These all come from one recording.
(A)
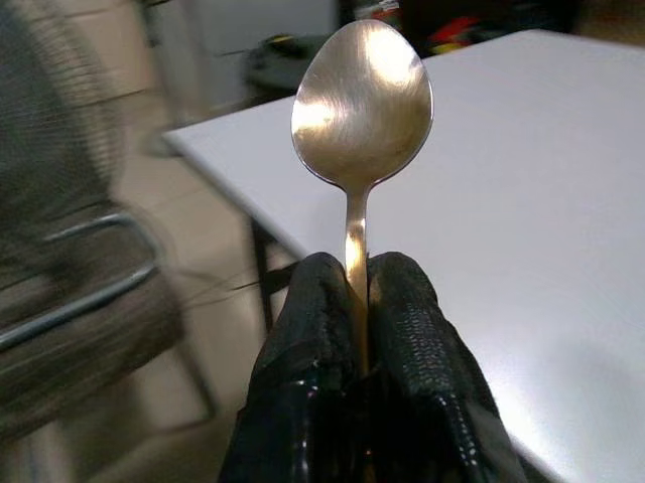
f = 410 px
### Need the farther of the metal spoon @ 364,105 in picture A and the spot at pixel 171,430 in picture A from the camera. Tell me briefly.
Looks like the spot at pixel 171,430 in picture A.

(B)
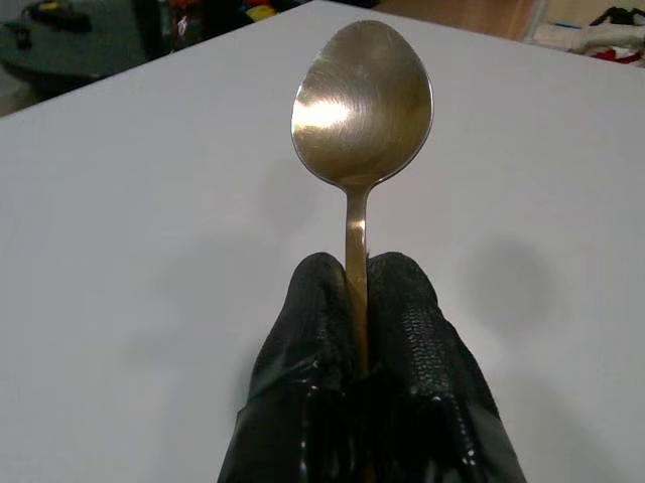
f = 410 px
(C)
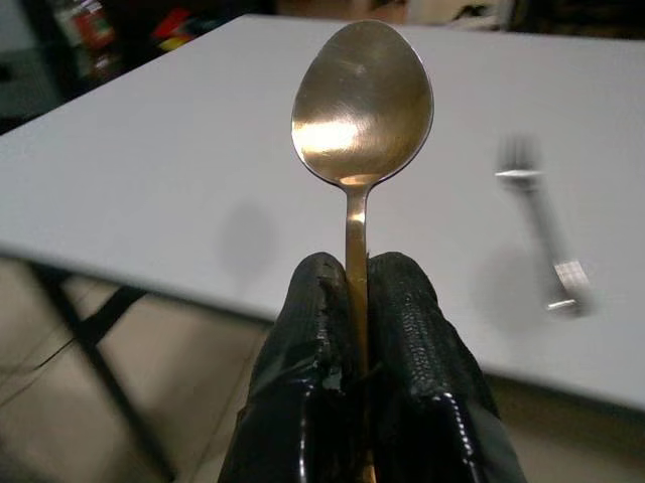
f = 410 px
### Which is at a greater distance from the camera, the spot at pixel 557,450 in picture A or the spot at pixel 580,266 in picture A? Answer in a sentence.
The spot at pixel 580,266 in picture A is farther.

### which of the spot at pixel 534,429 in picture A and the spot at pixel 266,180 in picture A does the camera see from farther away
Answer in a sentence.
The spot at pixel 266,180 in picture A is farther.

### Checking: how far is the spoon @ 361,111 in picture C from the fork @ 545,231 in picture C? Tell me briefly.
Just about 8.2 inches.

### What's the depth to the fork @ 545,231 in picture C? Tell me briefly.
Close to 10.8 inches.

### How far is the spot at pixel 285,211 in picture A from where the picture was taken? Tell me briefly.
13.2 inches or so.

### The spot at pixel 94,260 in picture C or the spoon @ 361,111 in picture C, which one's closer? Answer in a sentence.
The spoon @ 361,111 in picture C is nearer.

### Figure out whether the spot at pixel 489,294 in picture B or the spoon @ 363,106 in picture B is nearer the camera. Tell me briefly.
The spoon @ 363,106 in picture B, I think.

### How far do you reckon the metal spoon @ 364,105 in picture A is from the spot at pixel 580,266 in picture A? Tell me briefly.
Roughly 9.3 inches in a straight line.

